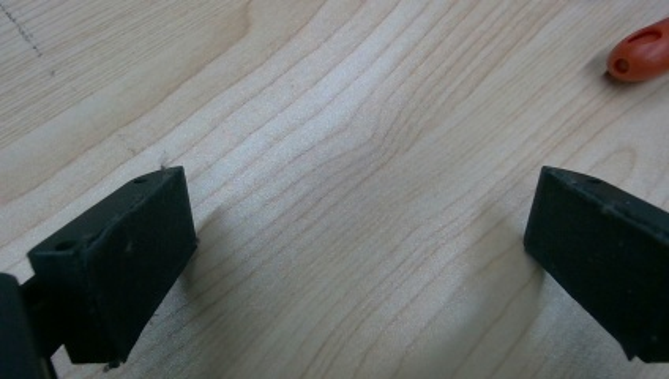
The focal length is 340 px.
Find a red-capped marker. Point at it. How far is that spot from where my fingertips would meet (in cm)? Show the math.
Where the fingertips would meet: at (365, 209), depth ≈ 11.2 cm
Red-capped marker: at (638, 62), depth ≈ 10.5 cm
Forward = object depth - fingertip depth = 10.5 - 11.2 = -0.7 cm
Right of the fingertips ≈ 8.3 cm
Down from the fingertips ≈ -4.6 cm
Total distance = √(forward² + right² + down²) = √((-0.7)² + 8.3² + (-4.6)²) = 9.5 cm
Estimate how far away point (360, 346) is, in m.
0.09
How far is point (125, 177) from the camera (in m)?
0.10
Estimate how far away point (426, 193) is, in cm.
10.0
